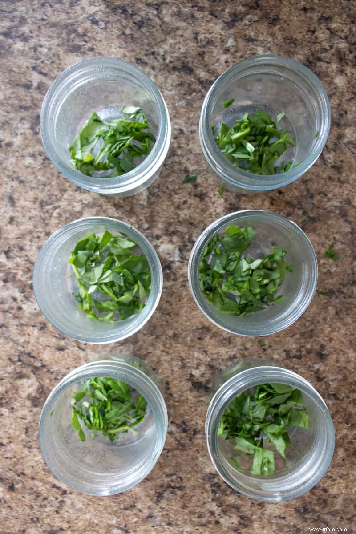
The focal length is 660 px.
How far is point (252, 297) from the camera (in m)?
0.394
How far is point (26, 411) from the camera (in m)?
0.434
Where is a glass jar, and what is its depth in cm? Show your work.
Location: (273, 99)
Opposite edges: (218, 180), (305, 67)
Size in pixels = √((305 - 218)² + (180 - 67)²) = 143 px
Physical size ≈ 8.8 cm
Depth = focal length · physical size / size in pixels = 660 · 8.8 / 143 = 40.6 cm
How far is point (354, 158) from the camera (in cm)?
43.1
